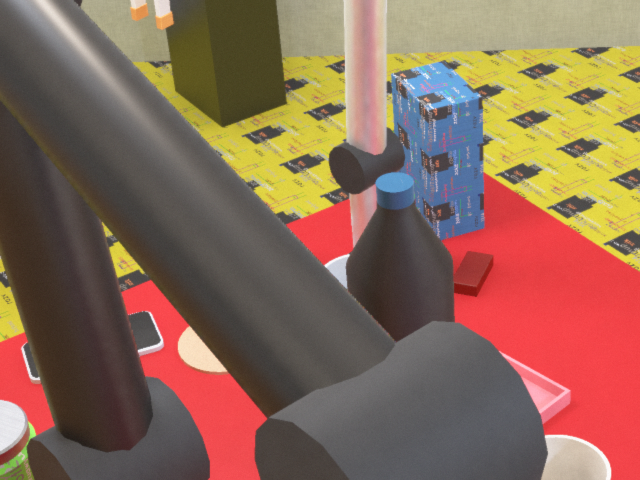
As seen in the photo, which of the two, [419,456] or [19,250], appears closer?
[419,456]

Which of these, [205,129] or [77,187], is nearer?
[77,187]

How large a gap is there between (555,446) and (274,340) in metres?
0.55

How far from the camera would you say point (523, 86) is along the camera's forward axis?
3810 mm

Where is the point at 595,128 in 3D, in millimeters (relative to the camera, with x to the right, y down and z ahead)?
(726, -294, 3586)

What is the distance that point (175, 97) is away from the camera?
3920 millimetres

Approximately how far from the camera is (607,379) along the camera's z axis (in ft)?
4.36

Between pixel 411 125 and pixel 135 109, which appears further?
pixel 411 125

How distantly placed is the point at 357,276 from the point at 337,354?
0.44m

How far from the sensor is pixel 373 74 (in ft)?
4.31

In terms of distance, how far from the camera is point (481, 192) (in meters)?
1.53

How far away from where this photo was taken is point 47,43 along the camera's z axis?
2.590ft

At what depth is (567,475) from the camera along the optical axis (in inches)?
46.11

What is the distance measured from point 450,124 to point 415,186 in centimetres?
10.7

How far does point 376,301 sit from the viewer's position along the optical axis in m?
1.09

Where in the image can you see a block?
(472,273)

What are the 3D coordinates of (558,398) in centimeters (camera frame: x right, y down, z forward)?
(22.5, 15.0, 128.7)

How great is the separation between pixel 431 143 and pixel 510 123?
7.255 ft
